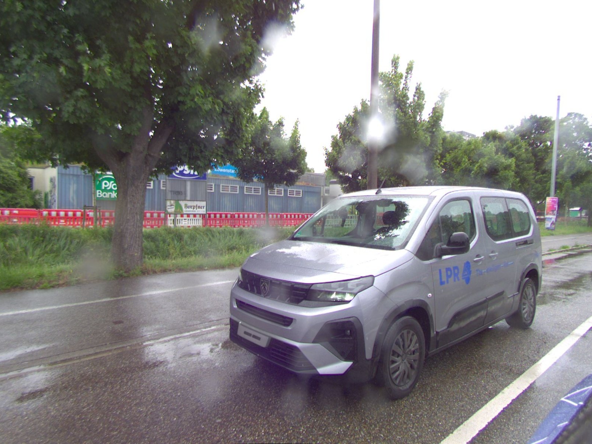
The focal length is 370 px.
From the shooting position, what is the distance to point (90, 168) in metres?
8.63

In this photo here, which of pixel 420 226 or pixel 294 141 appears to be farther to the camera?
pixel 294 141

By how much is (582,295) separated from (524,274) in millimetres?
3188

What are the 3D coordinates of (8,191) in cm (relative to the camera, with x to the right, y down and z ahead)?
(-2118, -218, 2604)

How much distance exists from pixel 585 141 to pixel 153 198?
47.8 meters

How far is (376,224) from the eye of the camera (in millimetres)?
5290

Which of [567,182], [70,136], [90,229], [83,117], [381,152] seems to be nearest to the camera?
[83,117]

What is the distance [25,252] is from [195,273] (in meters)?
7.25

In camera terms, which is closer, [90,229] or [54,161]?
[54,161]

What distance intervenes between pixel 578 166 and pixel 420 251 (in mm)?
40060

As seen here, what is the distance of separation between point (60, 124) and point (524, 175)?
1758 inches

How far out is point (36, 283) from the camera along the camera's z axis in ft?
21.2

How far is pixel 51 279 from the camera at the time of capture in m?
6.72

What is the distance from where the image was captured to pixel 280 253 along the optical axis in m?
3.59

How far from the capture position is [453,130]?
3453 cm

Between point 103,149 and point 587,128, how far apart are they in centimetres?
4700

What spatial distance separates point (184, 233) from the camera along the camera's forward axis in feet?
51.4

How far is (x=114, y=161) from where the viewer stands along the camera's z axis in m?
7.57

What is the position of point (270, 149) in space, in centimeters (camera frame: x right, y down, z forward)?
(-136, -369, 1934)

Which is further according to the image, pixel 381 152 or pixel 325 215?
pixel 381 152

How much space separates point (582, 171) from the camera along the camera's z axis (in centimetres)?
3424

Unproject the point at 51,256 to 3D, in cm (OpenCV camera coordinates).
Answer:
(-797, 109, 1164)

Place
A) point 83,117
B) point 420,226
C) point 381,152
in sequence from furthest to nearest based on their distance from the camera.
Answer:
point 381,152
point 83,117
point 420,226
